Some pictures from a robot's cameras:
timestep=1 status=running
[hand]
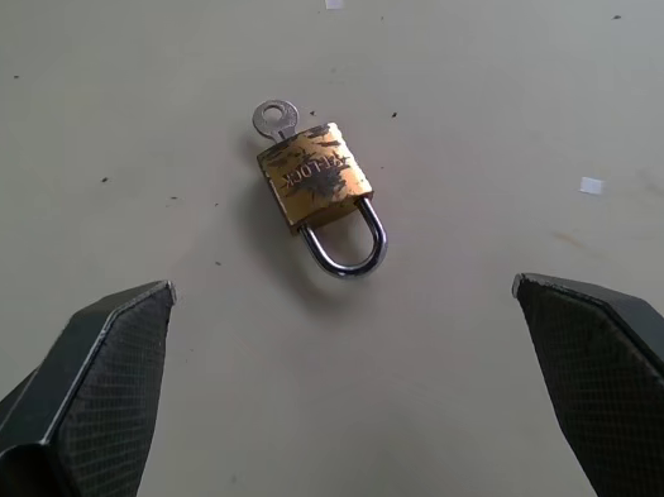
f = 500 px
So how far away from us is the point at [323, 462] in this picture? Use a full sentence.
From the look of it, the point at [323, 462] is 104 mm from the camera.
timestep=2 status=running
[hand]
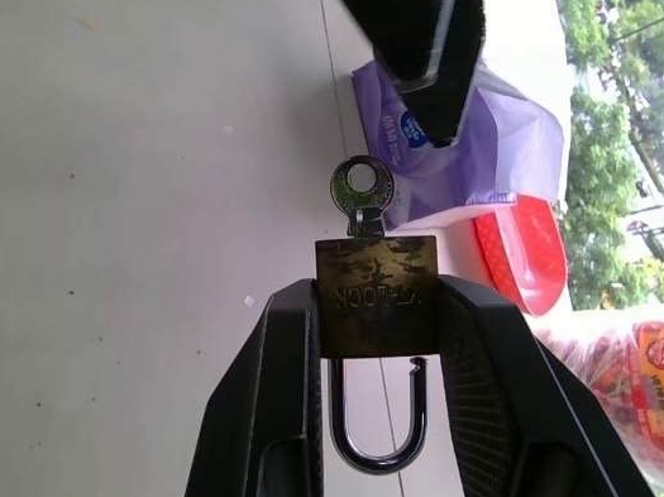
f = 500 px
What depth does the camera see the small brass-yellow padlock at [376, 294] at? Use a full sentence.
The camera's distance to the small brass-yellow padlock at [376, 294] comes out to 97 mm.
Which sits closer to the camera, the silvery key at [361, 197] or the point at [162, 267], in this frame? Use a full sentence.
Checking the silvery key at [361, 197] against the point at [162, 267], the one with less depth is the silvery key at [361, 197].
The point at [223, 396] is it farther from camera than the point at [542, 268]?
No
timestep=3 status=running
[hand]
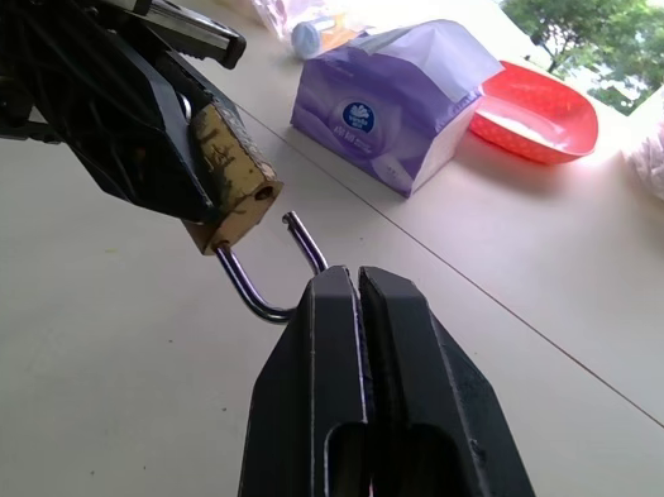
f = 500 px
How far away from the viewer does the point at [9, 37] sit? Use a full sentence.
From the lens, the point at [9, 37] is about 117 mm away.
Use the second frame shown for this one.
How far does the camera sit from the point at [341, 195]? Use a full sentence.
The camera's distance to the point at [341, 195] comes out to 110 mm.
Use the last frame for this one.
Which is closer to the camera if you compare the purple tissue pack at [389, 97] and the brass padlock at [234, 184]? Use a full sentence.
Of the purple tissue pack at [389, 97] and the brass padlock at [234, 184], the lower depth value goes to the brass padlock.
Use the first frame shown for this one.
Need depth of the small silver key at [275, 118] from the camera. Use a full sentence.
In camera coordinates, the small silver key at [275, 118] has a depth of 153 mm.
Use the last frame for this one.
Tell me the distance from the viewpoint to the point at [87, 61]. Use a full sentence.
The camera's distance to the point at [87, 61] comes out to 114 mm.
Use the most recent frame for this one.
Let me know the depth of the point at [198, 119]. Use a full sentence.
The range from the camera to the point at [198, 119] is 124 mm.
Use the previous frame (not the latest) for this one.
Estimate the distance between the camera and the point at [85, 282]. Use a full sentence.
The camera sees the point at [85, 282] at a depth of 200 mm.
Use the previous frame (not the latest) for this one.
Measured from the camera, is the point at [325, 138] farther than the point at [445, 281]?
Yes
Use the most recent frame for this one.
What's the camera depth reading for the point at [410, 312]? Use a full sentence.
From where the picture was taken, the point at [410, 312] is about 76 mm away.
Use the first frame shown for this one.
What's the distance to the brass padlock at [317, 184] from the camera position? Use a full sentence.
The depth of the brass padlock at [317, 184] is 134 mm.
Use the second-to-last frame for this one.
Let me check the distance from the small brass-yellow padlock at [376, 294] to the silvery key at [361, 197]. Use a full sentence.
The real-world distance between the small brass-yellow padlock at [376, 294] and the silvery key at [361, 197] is approximately 23 mm.
